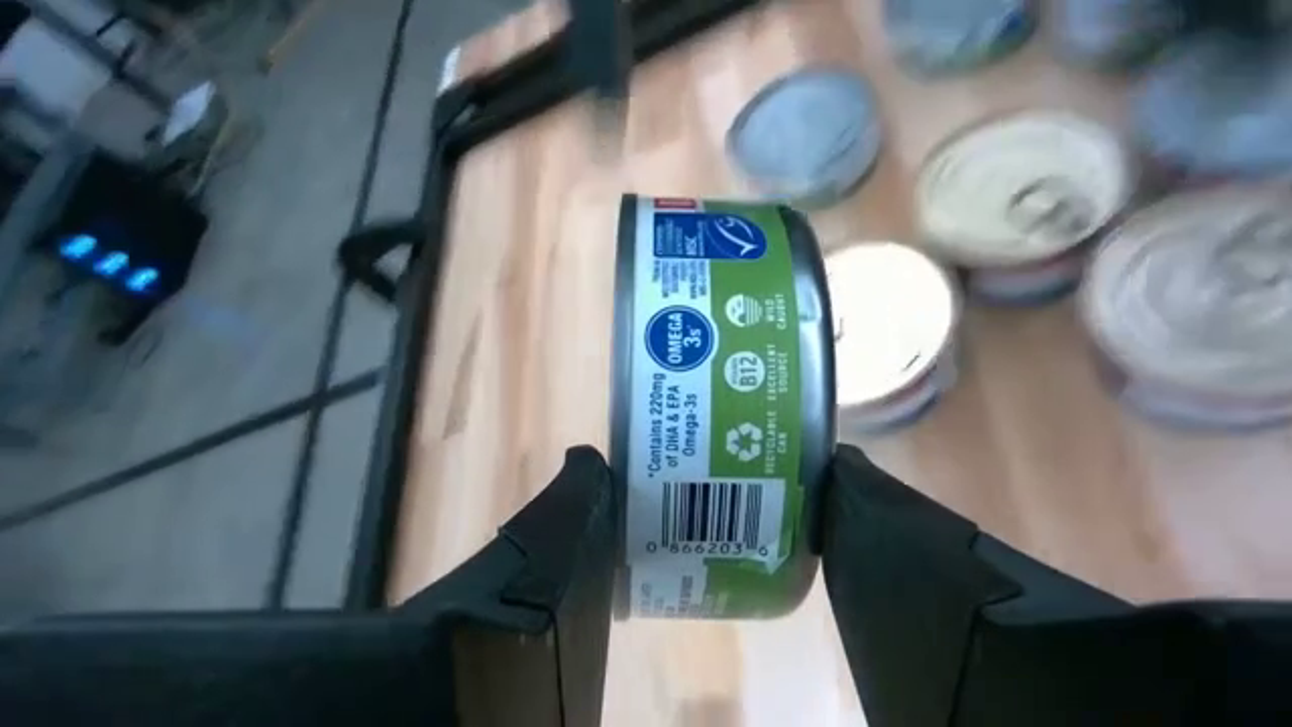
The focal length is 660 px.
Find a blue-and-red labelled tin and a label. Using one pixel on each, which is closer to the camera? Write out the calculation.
Blue-and-red labelled tin: at (1024, 184), depth ~ 28.8 cm
Label: at (715, 491), depth ~ 10.0 cm
Depths: 10.0 < 28.8
Closer: label
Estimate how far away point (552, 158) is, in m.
0.542
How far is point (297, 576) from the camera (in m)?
1.753
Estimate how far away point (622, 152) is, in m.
0.501
